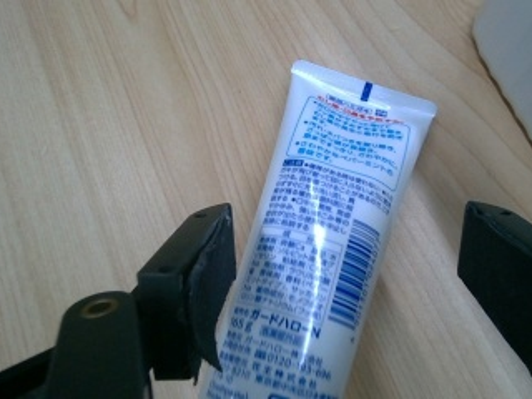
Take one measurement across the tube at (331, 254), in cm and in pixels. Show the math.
Physical span ≈ 4.1 cm
Opposite edges: (252, 229), (376, 269)
Span in pixels = √((376 − 252)² + (269 − 229)²) = 130 px
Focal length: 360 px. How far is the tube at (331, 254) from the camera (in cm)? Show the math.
Depth = focal length × physical span ÷ span in pixels = 360 × 4.1 ÷ 130 = 11.4 cm
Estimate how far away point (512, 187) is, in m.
0.151
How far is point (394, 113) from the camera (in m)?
0.141
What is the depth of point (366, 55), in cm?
16.5
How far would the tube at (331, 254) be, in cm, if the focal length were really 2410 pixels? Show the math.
Depth = focal length × physical span ÷ span in pixels = 2410 × 4.1 ÷ 130 = 76.0 cm
